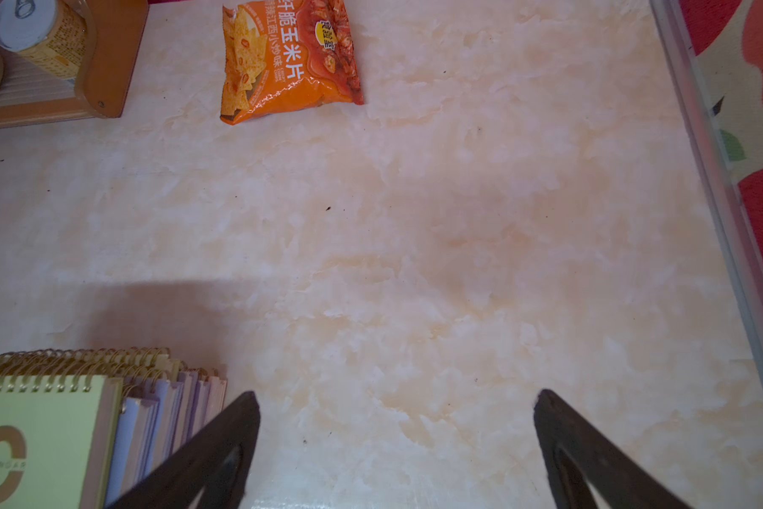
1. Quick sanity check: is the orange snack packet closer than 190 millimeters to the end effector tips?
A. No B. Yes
A.
